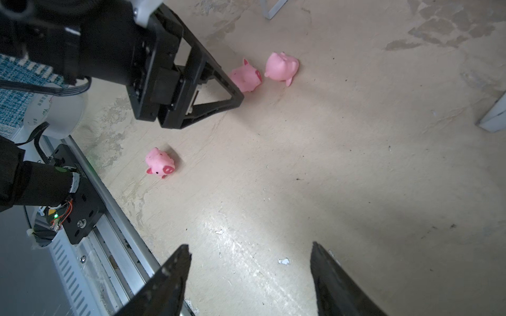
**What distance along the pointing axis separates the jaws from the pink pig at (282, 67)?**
~167 millimeters

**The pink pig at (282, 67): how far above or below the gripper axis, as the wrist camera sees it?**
80 millimeters up

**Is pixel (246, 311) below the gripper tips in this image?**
yes

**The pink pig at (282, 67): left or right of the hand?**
right

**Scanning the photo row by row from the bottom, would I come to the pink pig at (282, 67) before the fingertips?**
no

